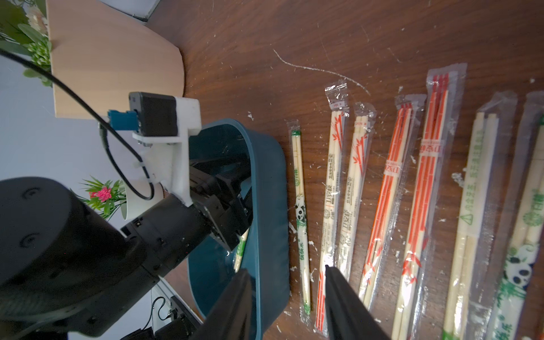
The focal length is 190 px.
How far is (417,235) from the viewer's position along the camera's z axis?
15.1 cm

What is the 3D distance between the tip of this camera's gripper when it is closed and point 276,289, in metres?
0.14

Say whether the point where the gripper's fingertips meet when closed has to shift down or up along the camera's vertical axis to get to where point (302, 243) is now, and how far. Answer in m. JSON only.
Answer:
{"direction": "down", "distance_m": 0.026}

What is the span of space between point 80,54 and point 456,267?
1.608 feet

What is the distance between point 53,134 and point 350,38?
2.439 ft

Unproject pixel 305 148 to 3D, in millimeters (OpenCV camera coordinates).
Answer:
(33, -26, 224)

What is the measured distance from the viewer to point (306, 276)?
0.22 meters

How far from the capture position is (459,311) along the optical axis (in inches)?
5.35

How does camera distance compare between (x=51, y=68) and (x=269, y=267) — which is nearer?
(x=269, y=267)

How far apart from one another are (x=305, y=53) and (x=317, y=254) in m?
0.22

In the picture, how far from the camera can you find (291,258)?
244 millimetres

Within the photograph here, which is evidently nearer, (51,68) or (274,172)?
(274,172)

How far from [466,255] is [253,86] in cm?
28.4

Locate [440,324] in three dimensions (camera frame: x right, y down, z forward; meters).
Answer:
(0.126, 0.110, 0.148)

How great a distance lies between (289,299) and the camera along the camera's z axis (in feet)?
0.80

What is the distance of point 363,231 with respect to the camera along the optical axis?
7.25 inches

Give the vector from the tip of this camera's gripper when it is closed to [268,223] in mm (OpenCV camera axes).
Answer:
(-14, -1, 105)

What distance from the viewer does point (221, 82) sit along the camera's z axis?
0.34 meters

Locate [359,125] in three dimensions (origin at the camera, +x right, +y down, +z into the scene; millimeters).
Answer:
(78, -41, 181)

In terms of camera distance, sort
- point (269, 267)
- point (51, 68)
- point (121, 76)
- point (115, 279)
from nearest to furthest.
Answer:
point (115, 279) → point (269, 267) → point (51, 68) → point (121, 76)

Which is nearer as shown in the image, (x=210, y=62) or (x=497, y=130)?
(x=497, y=130)

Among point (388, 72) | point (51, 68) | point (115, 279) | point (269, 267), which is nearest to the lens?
point (115, 279)

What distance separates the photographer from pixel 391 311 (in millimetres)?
167

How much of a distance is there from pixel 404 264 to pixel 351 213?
2.16 inches

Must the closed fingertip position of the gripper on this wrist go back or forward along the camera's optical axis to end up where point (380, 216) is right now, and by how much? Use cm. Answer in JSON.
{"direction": "forward", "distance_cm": 7.4}

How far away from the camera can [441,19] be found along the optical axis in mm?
143

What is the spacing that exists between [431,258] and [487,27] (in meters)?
0.16
